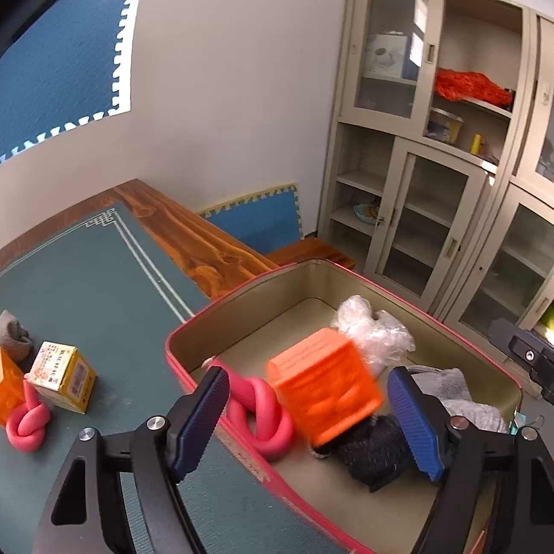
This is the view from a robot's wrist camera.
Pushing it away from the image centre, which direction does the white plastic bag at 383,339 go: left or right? right
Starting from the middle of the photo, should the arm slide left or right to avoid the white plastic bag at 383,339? left
